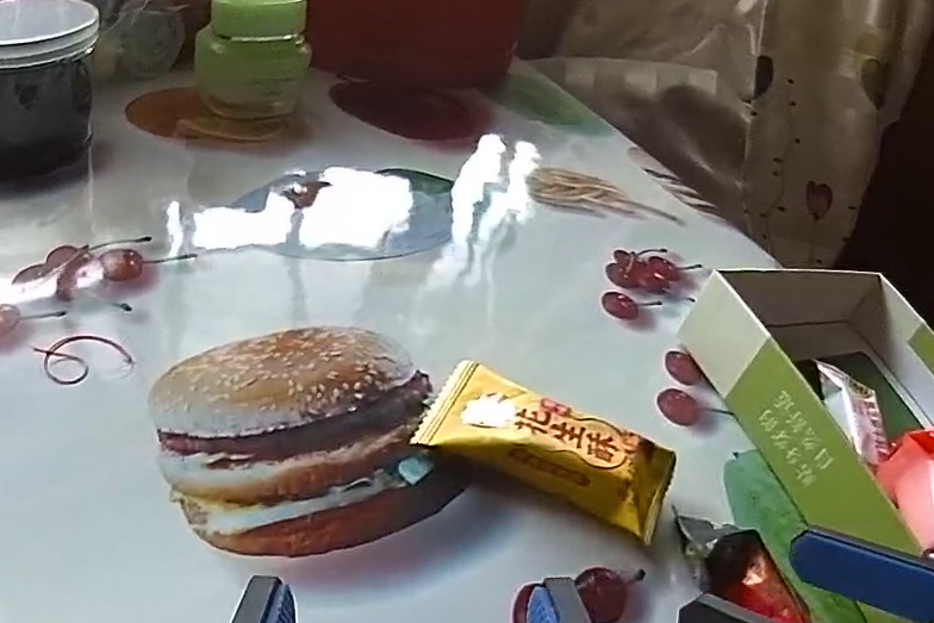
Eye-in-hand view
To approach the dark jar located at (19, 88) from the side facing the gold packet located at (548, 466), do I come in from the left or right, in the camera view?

right

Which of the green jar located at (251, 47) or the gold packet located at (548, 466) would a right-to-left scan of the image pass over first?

the gold packet

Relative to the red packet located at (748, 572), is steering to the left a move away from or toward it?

away from

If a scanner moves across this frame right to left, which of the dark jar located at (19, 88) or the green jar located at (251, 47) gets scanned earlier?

the green jar

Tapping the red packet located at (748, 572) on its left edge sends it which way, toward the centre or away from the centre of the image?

away from the centre

